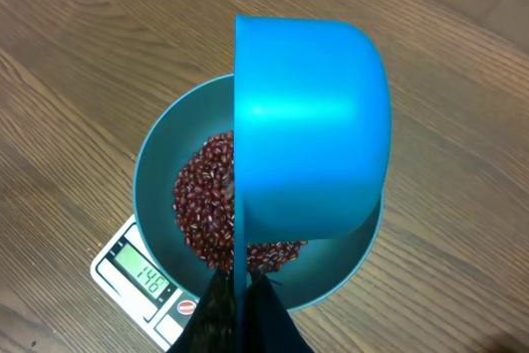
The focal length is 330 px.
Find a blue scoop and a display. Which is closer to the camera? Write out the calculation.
Blue scoop: pixel (313, 101), depth ≈ 8.5 cm
Display: pixel (129, 258), depth ≈ 28.5 cm
Comparison: 8.5 < 28.5
Answer: blue scoop
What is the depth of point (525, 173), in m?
0.330
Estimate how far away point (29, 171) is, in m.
0.325
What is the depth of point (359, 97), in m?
0.087
